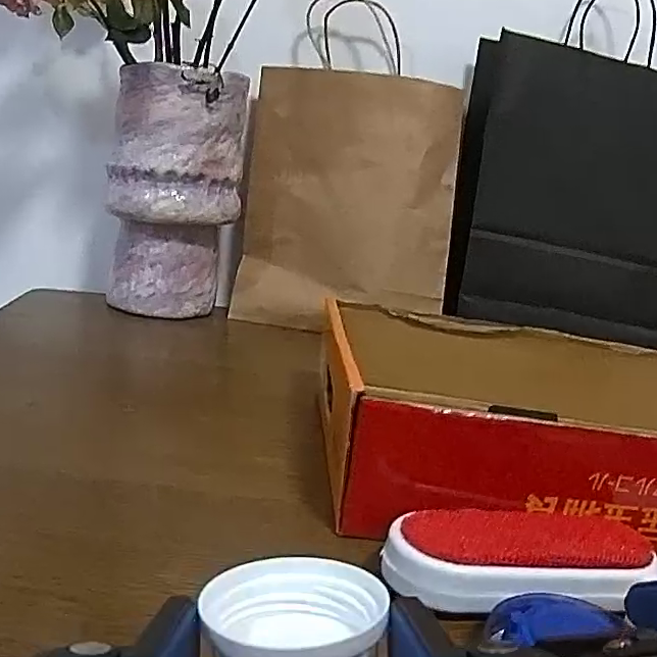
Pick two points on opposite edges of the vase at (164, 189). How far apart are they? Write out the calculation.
Actual size ≈ 12.5 cm
Opposite edges: (108, 186), (240, 195)
Apparent size = sqrt((240 - 108)^2 + (195 - 186)^2) = 132 px
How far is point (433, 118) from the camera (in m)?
0.691
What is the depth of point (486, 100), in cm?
66.1
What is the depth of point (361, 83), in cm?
69.0
